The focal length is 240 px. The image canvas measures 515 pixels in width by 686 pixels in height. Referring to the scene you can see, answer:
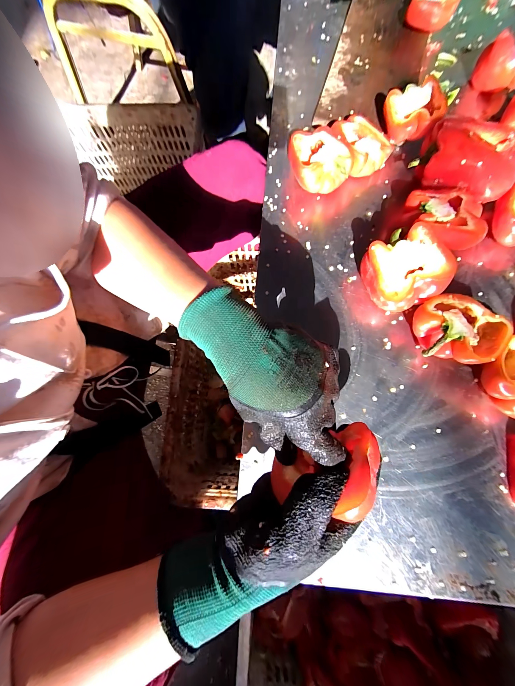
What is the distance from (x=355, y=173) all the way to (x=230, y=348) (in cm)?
38.9

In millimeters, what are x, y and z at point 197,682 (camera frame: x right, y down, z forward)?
(-131, 747, 519)

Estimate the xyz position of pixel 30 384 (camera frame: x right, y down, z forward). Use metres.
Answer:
(-0.175, 0.032, 0.183)

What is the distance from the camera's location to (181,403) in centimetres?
43.3

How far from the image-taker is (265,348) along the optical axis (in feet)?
0.608

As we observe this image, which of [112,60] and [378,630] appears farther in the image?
[112,60]

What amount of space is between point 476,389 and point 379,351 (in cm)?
13.0

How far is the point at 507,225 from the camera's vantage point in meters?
0.329

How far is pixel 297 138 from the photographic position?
0.382 meters

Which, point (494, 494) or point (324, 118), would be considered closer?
point (494, 494)

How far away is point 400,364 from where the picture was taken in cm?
32.3

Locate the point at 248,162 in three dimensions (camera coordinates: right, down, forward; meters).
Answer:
(-0.015, -0.289, 0.379)

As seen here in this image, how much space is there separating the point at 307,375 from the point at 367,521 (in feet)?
0.742

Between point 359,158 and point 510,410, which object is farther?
point 359,158

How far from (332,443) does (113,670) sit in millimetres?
229

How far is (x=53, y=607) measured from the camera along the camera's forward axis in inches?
7.57

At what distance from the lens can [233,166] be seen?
0.360 m

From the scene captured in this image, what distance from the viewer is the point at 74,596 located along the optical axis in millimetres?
200

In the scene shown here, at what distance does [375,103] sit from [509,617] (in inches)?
38.70

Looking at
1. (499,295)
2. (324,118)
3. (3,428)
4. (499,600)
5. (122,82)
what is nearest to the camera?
(3,428)

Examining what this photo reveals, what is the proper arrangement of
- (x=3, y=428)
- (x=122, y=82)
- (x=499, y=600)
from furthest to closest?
(x=122, y=82) > (x=499, y=600) > (x=3, y=428)

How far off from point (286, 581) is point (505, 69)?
2.557ft

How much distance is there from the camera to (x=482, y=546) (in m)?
0.267
